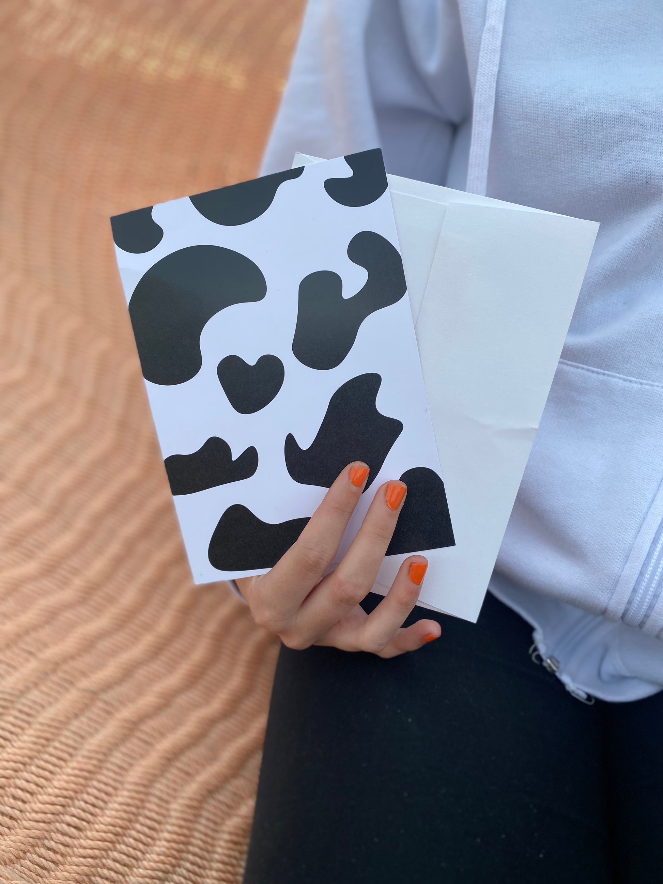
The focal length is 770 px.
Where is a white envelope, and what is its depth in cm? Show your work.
Pixel: (483, 355)
Opposite edges: (469, 617), (491, 200)
Span in pixels = √((491 - 469)² + (617 - 200)²) = 418 px
Physical span ≈ 15.8 cm
Depth = focal length · physical span / span in pixels = 770 · 15.8 / 418 = 29.1 cm
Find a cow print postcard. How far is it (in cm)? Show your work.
Pixel: (281, 359)
Opposite edges: (256, 179), (338, 557)
Span in pixels = √((338 - 256)² + (557 - 179)²) = 387 px
Physical span ≈ 14.9 cm
Depth = focal length · physical span / span in pixels = 770 · 14.9 / 387 = 29.6 cm
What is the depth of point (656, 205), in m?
0.30
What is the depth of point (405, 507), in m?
0.30
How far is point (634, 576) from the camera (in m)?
0.30
